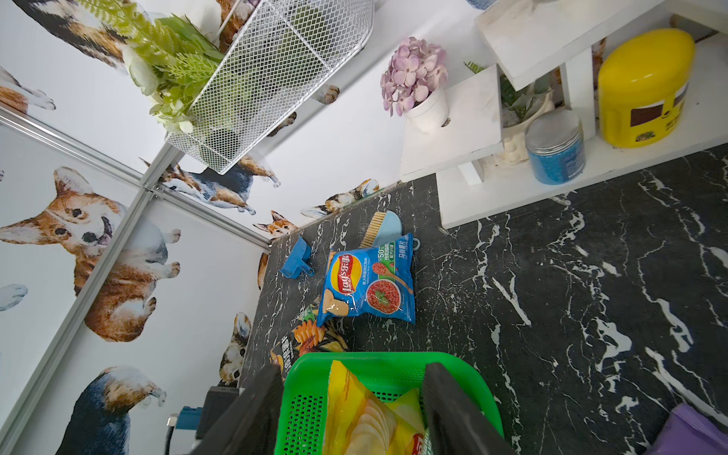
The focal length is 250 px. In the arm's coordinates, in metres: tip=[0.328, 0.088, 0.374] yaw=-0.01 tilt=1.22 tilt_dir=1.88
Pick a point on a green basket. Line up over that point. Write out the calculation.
Green basket: at (377, 361)
Spot straight below the gripper: (543, 419)
Gap right in the image: about -0.179 m
Gap up in the image: about 0.067 m
Image right, in the arm's axes = (cos(yaw), sin(yaw)) = (cos(-0.01), sin(-0.01)) = (1.000, -0.010)
Image up, in the arm's axes = (-sin(yaw), cos(yaw)) = (0.010, 1.000)
Move = gap right * image right + gap up * image up = -0.179 * (1.000, -0.010) + 0.067 * (0.010, 1.000) = (-0.178, 0.069) m
New position = tip + move = (0.328, 0.088) + (-0.178, 0.069) = (0.150, 0.157) m
Distance to move = sqrt((-0.178)^2 + 0.069^2) = 0.191 m
Lined up before moving (within 0.02 m)? 0.191 >= 0.02, so no
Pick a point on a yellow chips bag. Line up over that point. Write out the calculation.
Yellow chips bag: at (363, 417)
Spot straight below the gripper: (543, 419)
Gap right in the image: about -0.144 m
Gap up in the image: about -0.002 m
Image right, in the arm's axes = (cos(yaw), sin(yaw)) = (cos(-0.01), sin(-0.01)) = (1.000, -0.010)
Image up, in the arm's axes = (-sin(yaw), cos(yaw)) = (0.010, 1.000)
Move = gap right * image right + gap up * image up = -0.144 * (1.000, -0.010) + (-0.002) * (0.010, 1.000) = (-0.144, -0.001) m
New position = tip + move = (0.328, 0.088) + (-0.144, -0.001) = (0.184, 0.087) m
Distance to move = sqrt((-0.144)^2 + (-0.001)^2) = 0.144 m
Lined up before moving (within 0.02 m)? 0.144 >= 0.02, so no
